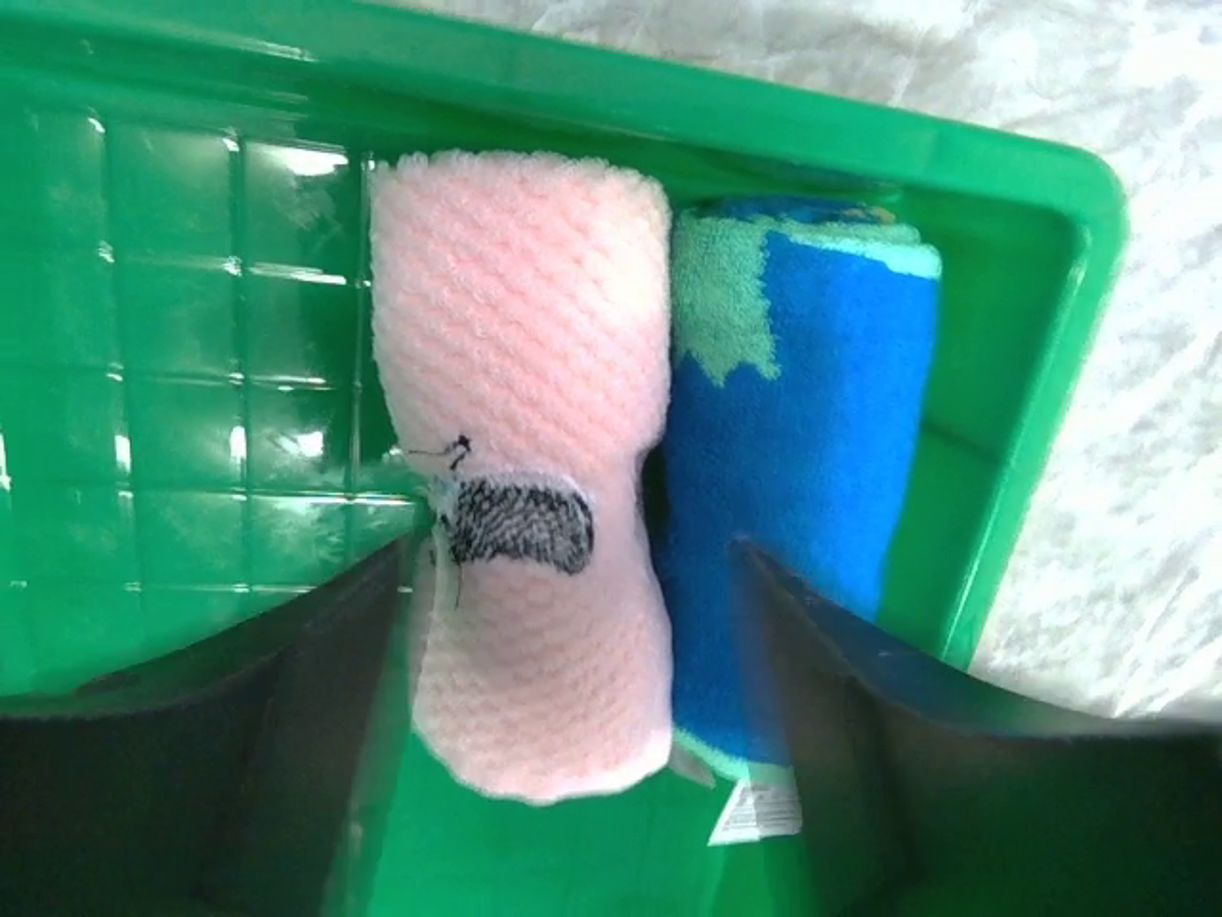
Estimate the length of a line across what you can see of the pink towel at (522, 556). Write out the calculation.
True span ≈ 12.7 cm
Opposite edges: (519, 155), (524, 798)
Span in pixels = √((524 - 519)² + (798 - 155)²) = 643 px
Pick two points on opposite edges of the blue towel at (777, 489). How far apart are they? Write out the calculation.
True span ≈ 5.2 cm
Opposite edges: (666, 483), (901, 496)
Span in pixels = √((901 - 666)² + (496 - 483)²) = 235 px
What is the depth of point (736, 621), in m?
0.168
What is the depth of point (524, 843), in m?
0.250
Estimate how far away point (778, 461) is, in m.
0.156
